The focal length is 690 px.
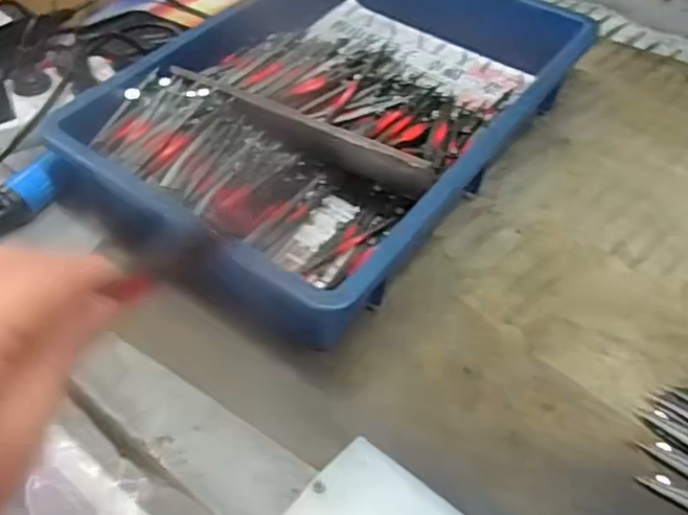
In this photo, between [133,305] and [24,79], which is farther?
[24,79]

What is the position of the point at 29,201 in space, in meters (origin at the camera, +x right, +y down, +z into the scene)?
(-0.250, -0.045, 0.529)

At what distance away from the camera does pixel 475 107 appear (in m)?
0.610

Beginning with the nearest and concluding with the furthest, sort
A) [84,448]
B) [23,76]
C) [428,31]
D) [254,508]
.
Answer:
[84,448] < [254,508] < [23,76] < [428,31]

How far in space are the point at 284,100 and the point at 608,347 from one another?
1.011 ft

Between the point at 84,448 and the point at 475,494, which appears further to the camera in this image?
the point at 475,494

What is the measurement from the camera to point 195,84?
547 millimetres

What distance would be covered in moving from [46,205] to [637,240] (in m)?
0.489

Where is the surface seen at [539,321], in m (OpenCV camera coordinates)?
(0.141, 0.046, 0.518)

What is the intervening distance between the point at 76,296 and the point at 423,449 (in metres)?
0.285

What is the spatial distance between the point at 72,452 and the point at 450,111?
0.405 meters

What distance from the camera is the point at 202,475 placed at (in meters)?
0.421

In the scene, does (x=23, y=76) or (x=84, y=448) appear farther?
(x=23, y=76)

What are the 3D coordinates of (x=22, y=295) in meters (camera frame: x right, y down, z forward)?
(-0.097, 0.011, 0.200)

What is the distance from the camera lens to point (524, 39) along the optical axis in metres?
0.742

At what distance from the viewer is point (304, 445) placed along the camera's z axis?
1.431ft

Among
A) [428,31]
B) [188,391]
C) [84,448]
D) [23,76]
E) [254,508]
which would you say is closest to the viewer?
[84,448]

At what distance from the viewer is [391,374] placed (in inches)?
18.47

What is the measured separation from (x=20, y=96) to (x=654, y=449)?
0.586m

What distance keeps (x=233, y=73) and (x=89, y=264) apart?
1.367 ft

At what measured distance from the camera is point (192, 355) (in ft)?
1.547

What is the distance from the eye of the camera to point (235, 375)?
1.524ft

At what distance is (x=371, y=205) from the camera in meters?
0.568
